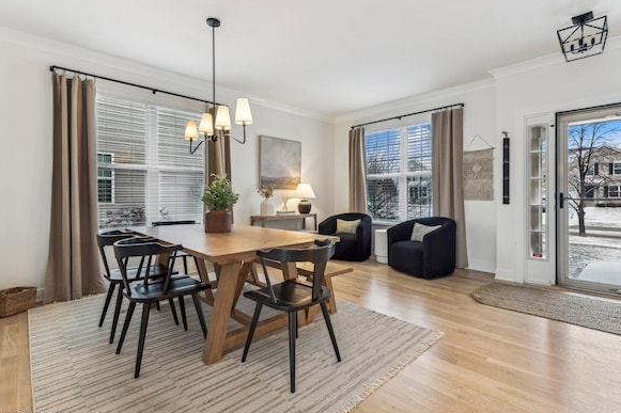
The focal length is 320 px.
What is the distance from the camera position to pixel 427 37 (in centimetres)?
306

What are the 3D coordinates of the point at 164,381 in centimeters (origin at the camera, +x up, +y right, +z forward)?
(-102, -85, 188)

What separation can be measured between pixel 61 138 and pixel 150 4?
171 cm

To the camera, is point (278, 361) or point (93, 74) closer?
point (278, 361)

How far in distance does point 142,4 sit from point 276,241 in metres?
2.20

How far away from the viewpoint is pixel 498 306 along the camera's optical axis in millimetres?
2991

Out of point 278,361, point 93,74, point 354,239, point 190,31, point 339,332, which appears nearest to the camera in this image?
point 278,361

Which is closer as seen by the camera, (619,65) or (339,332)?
(339,332)

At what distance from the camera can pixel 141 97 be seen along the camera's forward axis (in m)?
3.87

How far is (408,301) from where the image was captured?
10.5 feet

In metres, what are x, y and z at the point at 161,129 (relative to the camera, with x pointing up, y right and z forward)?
(0.99, -1.90, 4.10)

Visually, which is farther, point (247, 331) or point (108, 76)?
point (108, 76)

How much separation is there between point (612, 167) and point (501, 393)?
308 cm

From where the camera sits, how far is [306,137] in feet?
19.1

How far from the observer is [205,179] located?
442 cm

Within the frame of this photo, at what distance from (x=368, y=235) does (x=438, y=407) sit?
3600 mm

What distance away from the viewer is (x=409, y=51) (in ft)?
11.0

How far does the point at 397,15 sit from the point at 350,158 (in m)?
3.32

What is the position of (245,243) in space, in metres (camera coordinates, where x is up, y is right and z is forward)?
(-0.26, -0.45, 2.20)

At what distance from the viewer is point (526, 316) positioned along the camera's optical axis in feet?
9.05

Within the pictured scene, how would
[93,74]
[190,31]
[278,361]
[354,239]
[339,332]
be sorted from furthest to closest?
[354,239], [93,74], [190,31], [339,332], [278,361]

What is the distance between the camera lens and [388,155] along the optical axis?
5.52 m

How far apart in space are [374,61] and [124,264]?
323 cm
